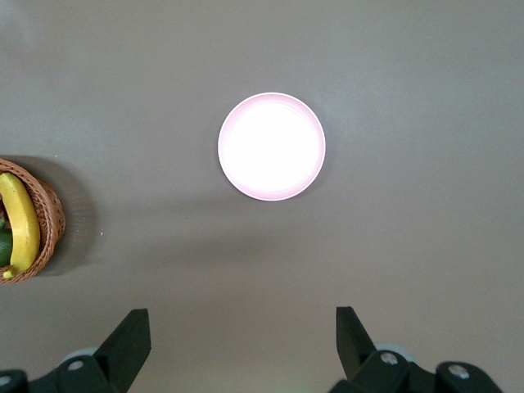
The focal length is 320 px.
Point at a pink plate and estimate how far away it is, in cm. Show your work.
Position in the image: (272, 141)
Edges: (271, 92), (271, 200)
Apparent size = 200 − 92 = 108 px
Actual size ≈ 19.6 cm
Depth = focal length × actual size ÷ apparent size = 320 × 19.6 ÷ 108 = 58.1 cm
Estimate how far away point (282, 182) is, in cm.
60.1
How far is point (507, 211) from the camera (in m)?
0.596
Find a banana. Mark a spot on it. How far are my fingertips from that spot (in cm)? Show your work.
Where the fingertips would meet: at (243, 313), depth ≈ 16.4 cm
Banana: at (19, 206), depth ≈ 59.0 cm
Forward = object depth − fingertip depth = 59.0 − 16.4 = 42.6 cm
Right of the fingertips ≈ -45.0 cm
Down from the fingertips ≈ -4.3 cm
Straight-line distance = √(forward² + right² + down²) = √(42.6² + (-45.0)² + (-4.3)²) = 62.1 cm
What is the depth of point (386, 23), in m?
0.556
